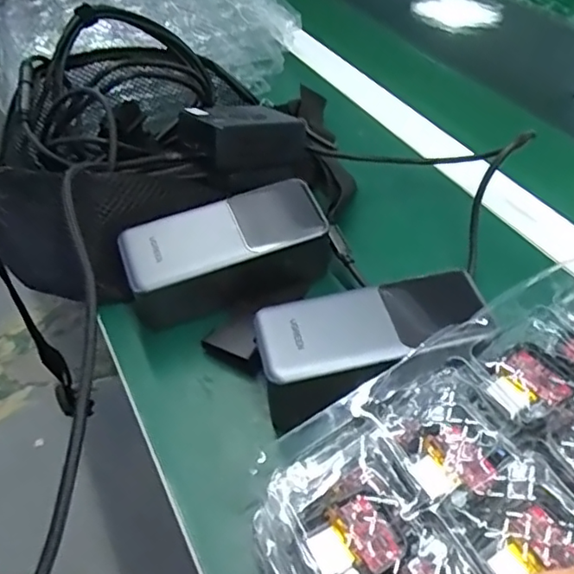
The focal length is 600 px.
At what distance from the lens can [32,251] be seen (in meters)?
0.449

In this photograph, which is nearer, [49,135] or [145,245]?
[145,245]

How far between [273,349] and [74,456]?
11.2cm

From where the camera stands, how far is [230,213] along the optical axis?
38.6cm

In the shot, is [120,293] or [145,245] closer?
[145,245]

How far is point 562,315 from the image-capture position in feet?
0.987

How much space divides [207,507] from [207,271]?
13.8cm

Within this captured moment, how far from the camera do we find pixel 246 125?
0.435 m

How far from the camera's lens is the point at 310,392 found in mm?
316

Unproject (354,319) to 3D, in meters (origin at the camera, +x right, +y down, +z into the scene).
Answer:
(0.038, 0.018, 0.332)

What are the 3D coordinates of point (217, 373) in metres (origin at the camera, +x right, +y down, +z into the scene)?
(-0.043, 0.054, 0.374)

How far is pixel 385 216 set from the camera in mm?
475

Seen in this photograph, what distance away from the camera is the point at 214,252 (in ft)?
1.225

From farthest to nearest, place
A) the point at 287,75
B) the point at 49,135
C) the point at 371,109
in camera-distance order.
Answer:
the point at 371,109 > the point at 287,75 > the point at 49,135

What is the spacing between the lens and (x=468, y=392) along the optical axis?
281 millimetres

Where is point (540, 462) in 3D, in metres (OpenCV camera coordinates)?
(0.109, 0.075, 0.256)

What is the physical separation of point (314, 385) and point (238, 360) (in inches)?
2.95

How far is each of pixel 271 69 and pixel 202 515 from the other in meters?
0.460

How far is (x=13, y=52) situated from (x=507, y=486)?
663 mm

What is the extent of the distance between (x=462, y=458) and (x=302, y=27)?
509 millimetres

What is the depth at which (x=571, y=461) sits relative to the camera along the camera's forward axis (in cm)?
25.8

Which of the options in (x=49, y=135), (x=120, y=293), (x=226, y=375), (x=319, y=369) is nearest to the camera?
(x=319, y=369)
